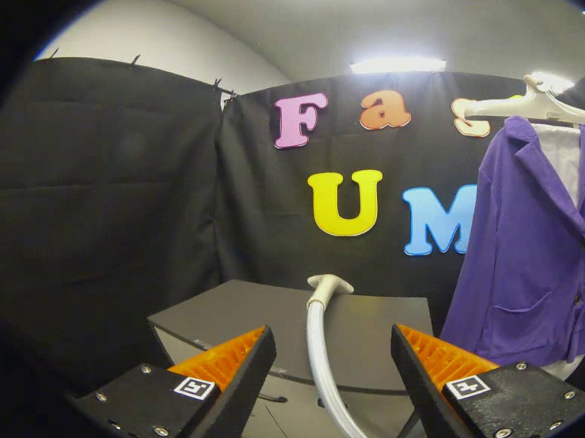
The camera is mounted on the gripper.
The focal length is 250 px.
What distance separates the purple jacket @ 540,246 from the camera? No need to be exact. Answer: I'd say 25 cm.
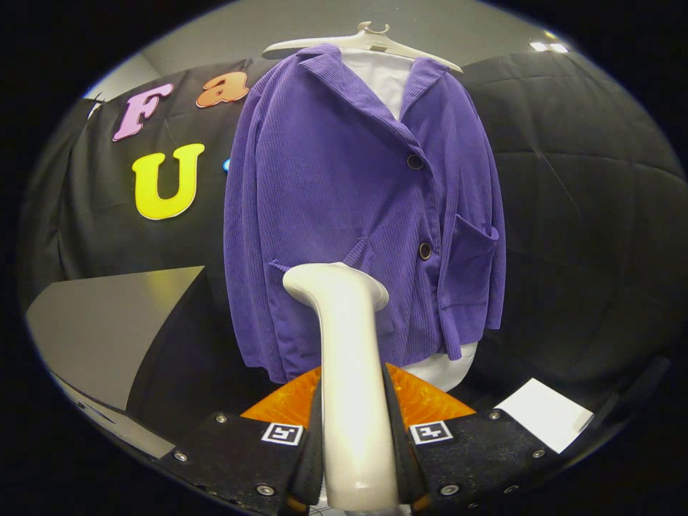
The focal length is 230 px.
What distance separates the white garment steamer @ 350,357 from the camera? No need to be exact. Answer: I'd say 11 cm.
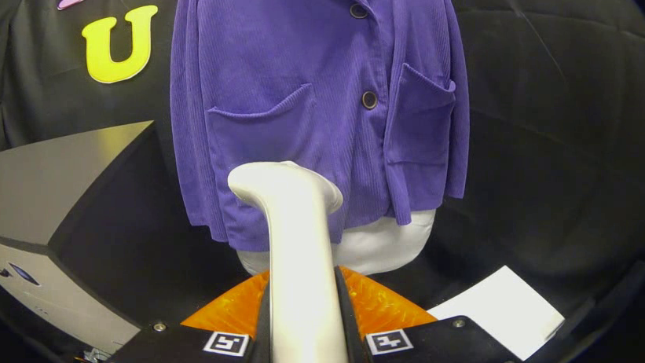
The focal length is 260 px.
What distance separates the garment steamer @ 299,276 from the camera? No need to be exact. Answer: I'd say 11 cm.
